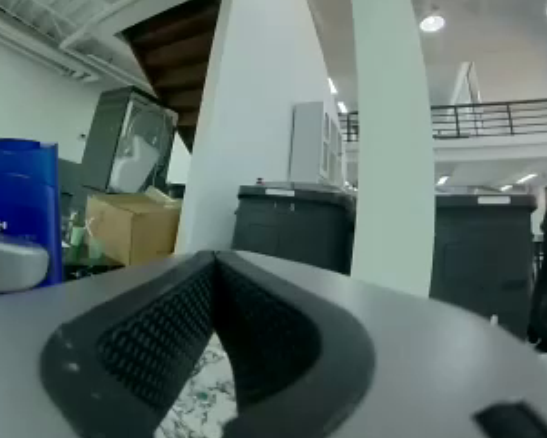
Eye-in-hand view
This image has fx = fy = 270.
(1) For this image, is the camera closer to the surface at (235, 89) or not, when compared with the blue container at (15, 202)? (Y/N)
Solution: N
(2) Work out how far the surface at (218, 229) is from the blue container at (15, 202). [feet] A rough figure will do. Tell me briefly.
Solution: It comes to 5 ft.
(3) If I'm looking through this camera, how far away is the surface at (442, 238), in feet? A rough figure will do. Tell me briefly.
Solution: It's roughly 4 ft from the lens.
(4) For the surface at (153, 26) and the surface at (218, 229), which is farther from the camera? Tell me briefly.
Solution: Looks like the surface at (153, 26).
